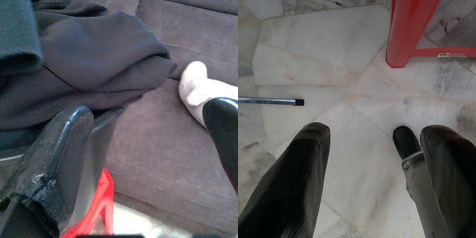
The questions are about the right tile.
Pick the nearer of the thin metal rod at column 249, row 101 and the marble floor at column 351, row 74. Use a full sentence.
The nearer to the camera, of the thin metal rod at column 249, row 101 and the marble floor at column 351, row 74, is the thin metal rod.
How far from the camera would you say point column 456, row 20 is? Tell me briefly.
The scene depth at point column 456, row 20 is 61.1 cm.
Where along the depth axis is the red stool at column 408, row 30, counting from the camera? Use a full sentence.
The camera's distance to the red stool at column 408, row 30 comes out to 39.3 cm.
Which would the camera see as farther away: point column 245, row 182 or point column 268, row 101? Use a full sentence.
In terms of distance to the camera, between point column 245, row 182 and point column 268, row 101 the larger belongs to point column 245, row 182.
